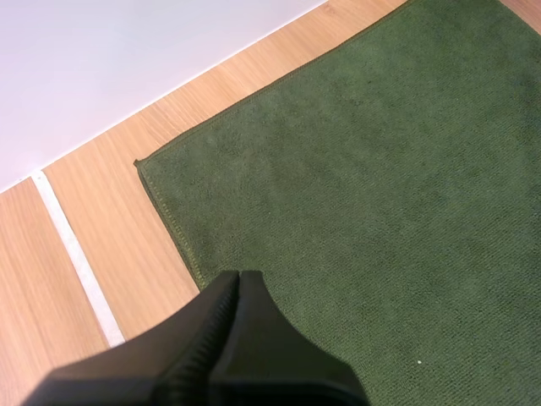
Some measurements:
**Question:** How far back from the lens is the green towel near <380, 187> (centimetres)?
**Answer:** 27.8 cm

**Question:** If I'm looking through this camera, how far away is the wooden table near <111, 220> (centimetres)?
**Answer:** 28.9 cm

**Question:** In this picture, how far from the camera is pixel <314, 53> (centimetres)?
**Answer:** 32.9 cm

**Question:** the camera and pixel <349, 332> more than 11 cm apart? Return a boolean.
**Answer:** true

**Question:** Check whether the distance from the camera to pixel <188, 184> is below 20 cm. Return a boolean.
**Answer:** false

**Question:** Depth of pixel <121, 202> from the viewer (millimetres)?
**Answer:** 293 mm

